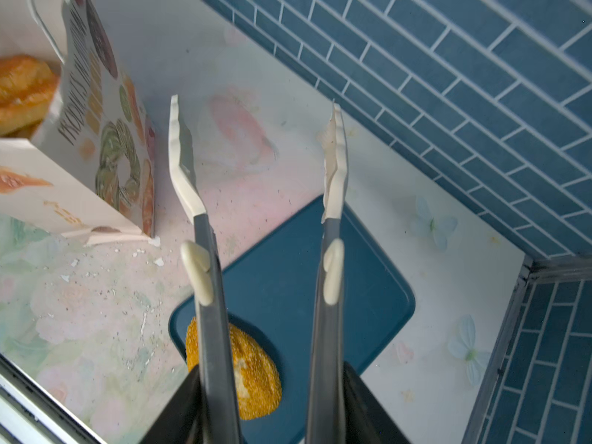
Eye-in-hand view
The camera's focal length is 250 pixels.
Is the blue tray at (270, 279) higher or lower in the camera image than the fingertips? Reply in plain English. The blue tray at (270, 279) is higher in the camera image.
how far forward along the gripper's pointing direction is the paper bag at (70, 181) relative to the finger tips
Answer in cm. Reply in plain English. Counting only the direction the gripper points, the paper bag at (70, 181) is ahead of the jaw tips by 16.2 cm.
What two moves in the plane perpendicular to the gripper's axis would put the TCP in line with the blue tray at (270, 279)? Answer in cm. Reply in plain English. To line the gripper up with the blue tray at (270, 279) in its own frame, it should move 0.9 cm to the right and 17.9 cm down.
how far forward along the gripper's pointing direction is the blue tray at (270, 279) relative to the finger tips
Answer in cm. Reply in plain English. Counting only the direction the gripper points, the blue tray at (270, 279) is ahead of the jaw tips by 29.6 cm.
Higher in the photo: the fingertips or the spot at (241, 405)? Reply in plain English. The fingertips are higher in the photo.
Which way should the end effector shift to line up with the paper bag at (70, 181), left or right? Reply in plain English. In the photo, the paper bag at (70, 181) is found to the left of the gripper.
